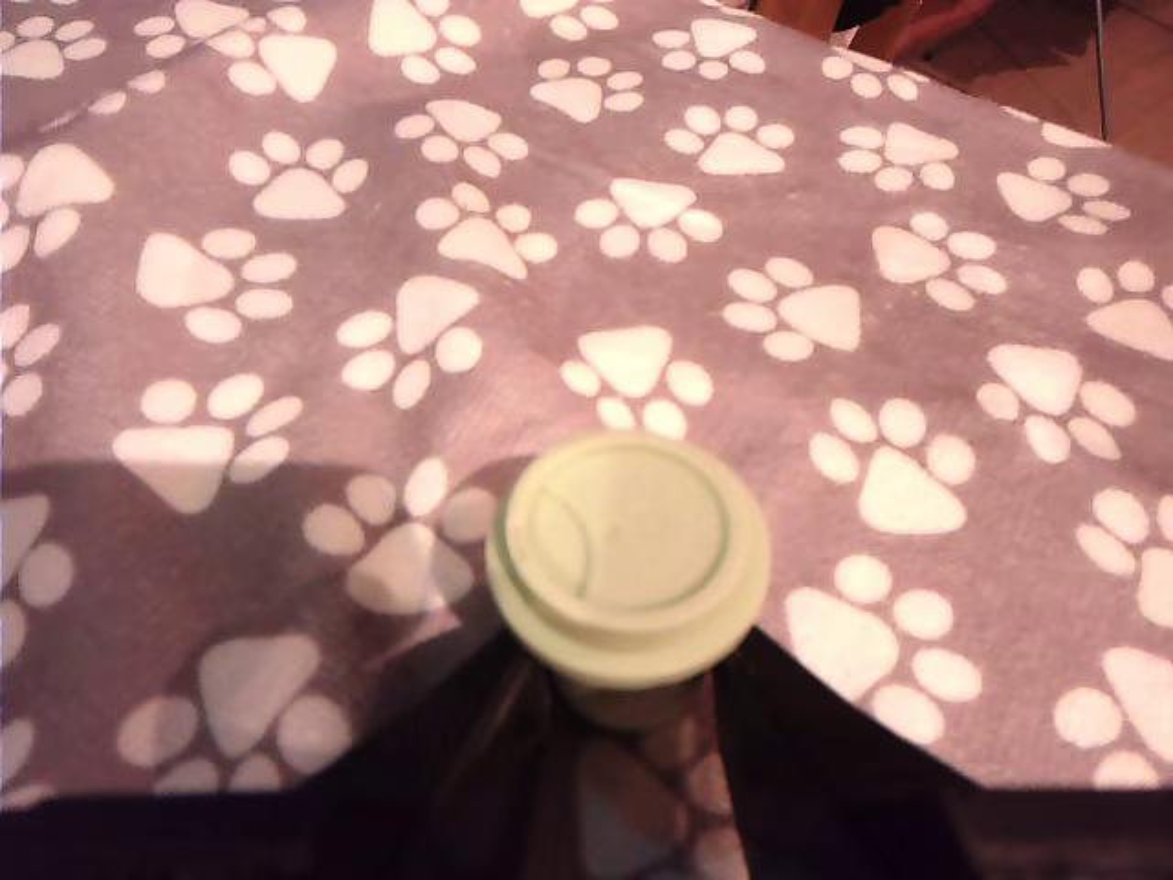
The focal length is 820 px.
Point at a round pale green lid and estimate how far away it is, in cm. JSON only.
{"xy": [629, 549], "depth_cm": 9.7}
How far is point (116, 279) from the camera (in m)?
0.17
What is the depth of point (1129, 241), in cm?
20.8
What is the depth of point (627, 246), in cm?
19.6
